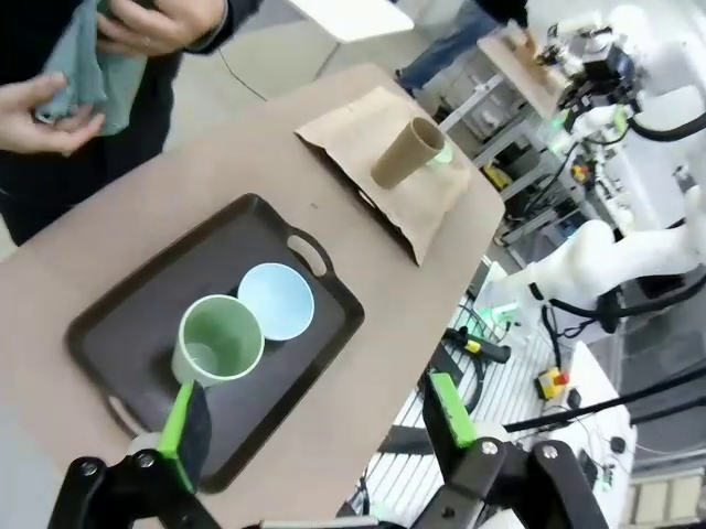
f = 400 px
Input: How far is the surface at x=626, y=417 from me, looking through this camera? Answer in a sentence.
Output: From where the picture was taken, the surface at x=626, y=417 is about 124.7 cm away.
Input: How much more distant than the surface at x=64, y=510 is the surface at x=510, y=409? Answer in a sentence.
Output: The front-to-back separation from the surface at x=64, y=510 back to the surface at x=510, y=409 is 94.5 cm.
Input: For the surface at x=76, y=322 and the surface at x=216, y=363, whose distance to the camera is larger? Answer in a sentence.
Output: Measured from the camera, the farther of the surface at x=76, y=322 and the surface at x=216, y=363 is the surface at x=216, y=363.
